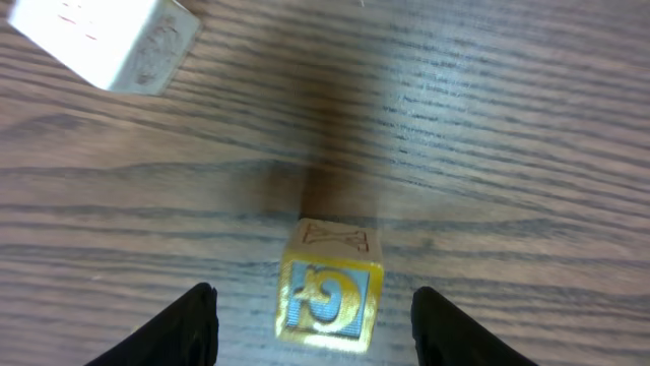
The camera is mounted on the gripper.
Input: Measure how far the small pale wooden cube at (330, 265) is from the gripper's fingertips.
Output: 11mm
